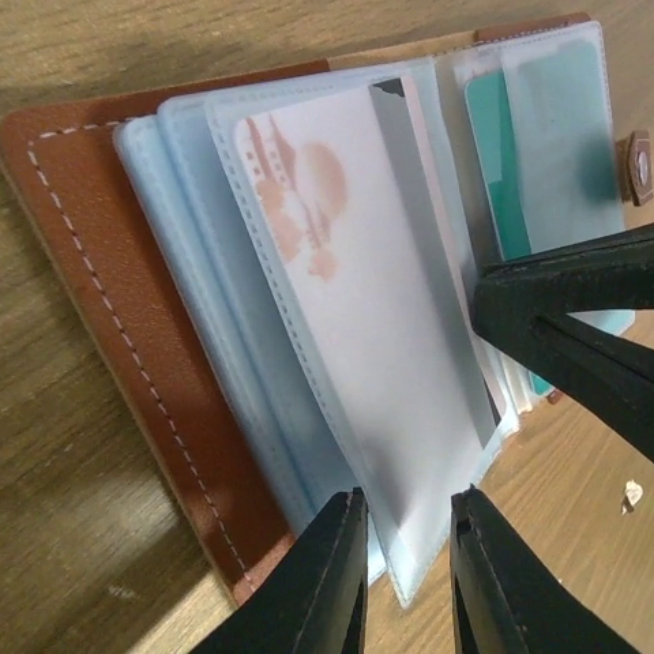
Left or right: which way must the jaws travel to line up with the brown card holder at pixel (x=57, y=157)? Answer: left
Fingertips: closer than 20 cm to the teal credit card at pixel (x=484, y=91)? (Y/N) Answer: Y
